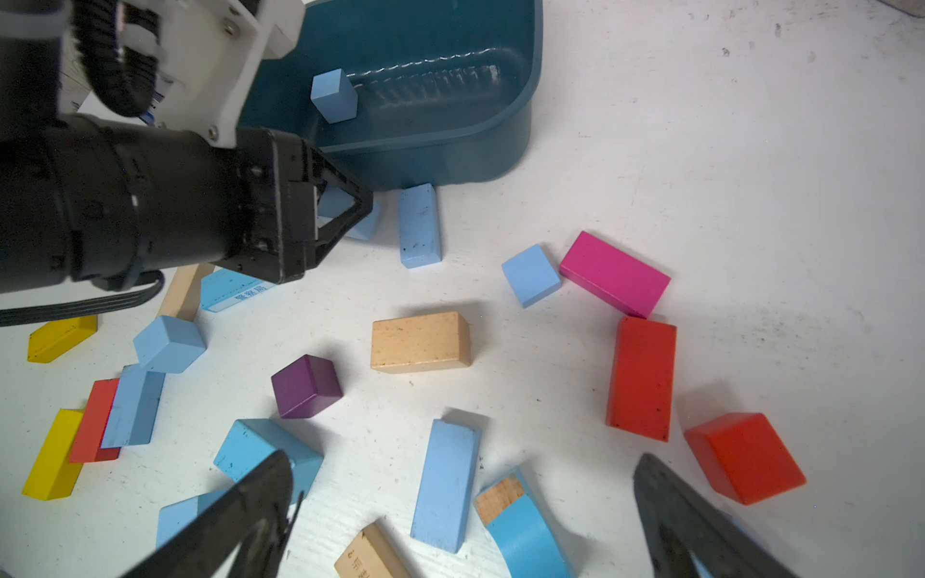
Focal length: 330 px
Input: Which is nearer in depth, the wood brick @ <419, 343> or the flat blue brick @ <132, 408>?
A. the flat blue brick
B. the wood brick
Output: B
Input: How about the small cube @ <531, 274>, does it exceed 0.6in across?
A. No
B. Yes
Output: B
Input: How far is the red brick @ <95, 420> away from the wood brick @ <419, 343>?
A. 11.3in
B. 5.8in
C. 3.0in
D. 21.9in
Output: A
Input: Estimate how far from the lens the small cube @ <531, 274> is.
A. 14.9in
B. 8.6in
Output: B
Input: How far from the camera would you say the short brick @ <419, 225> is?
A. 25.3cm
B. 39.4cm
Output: A
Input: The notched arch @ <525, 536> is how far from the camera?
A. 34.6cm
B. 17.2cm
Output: B
